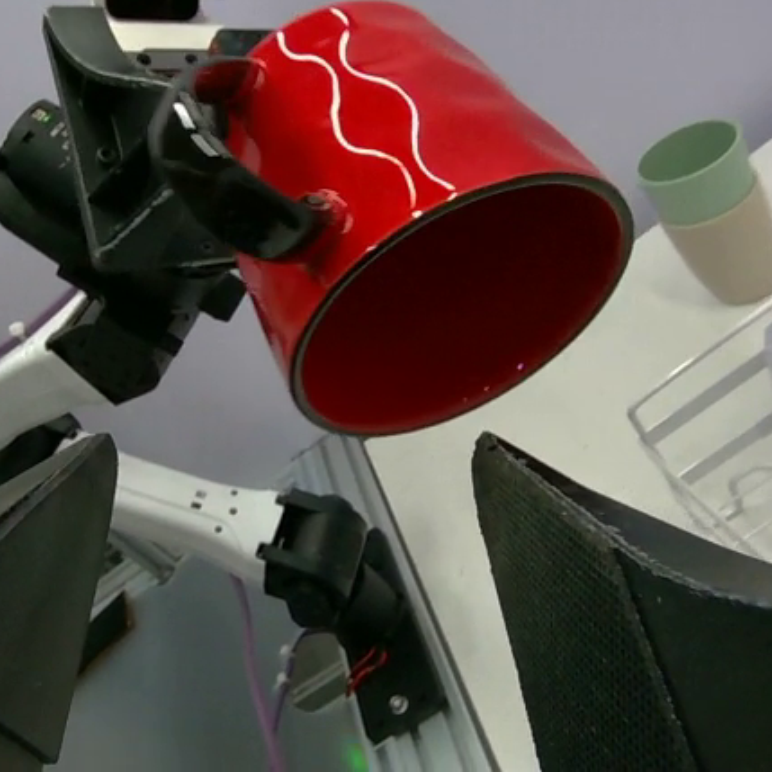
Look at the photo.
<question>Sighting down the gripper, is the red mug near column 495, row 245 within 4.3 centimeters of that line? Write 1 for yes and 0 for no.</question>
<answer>0</answer>
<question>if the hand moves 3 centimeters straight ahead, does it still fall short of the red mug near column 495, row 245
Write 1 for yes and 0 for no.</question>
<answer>1</answer>
